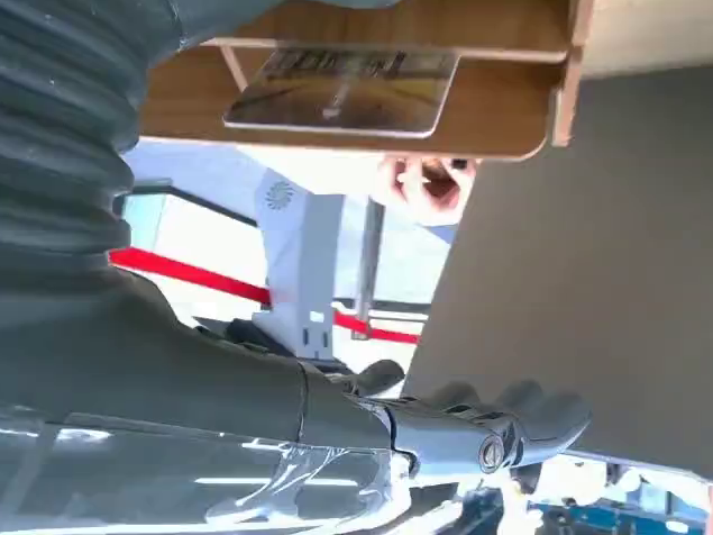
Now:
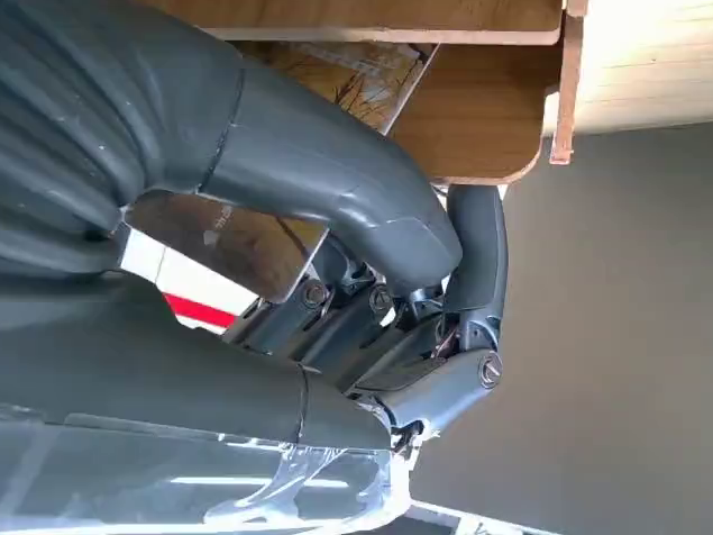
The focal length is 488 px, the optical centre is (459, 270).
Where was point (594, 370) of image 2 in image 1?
[567, 303]
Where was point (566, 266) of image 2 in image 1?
[544, 210]
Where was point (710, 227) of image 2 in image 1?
[679, 167]
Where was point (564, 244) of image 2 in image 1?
[542, 189]
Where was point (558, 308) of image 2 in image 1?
[536, 249]
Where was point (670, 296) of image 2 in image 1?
[640, 233]
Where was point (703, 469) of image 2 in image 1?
[661, 385]
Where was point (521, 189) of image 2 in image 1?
hidden
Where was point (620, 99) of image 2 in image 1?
[597, 44]
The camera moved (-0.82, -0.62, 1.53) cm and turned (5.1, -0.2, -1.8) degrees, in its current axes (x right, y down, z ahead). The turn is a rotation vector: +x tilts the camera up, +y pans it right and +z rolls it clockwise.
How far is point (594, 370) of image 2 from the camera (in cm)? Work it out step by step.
Same point in image 1: (567, 303)
Lens distortion: small
With the camera's turn undone = (567, 303) rotated by (-5.1, 0.2, 1.8) degrees = (568, 351)
Shift in x = 568 - 594 = -26 px
Pixels from centre = 568 - 459 = 109 px
Depth = (focal length × move right - pixels from centre × move ahead) / shift = (488 × (-0.82) - 109 × 1.53) / (-26) = (-400.16 - 166.77) / (-26) = -566.93 / (-26) = 21.8 cm
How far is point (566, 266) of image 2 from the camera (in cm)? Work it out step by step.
Same point in image 1: (544, 210)
Lens distortion: small
With the camera's turn undone = (544, 210) rotated by (-5.1, 0.2, 1.8) degrees = (546, 256)
Shift in x = 546 - 566 = -20 px
Pixels from centre = 546 - 459 = 87 px
Depth = (focal length × move right - pixels from centre × move ahead) / shift = (488 × (-0.82) - 87 × 1.53) / (-20) = (-400.16 - 133.11) / (-20) = -533.27 / (-20) = 26.7 cm
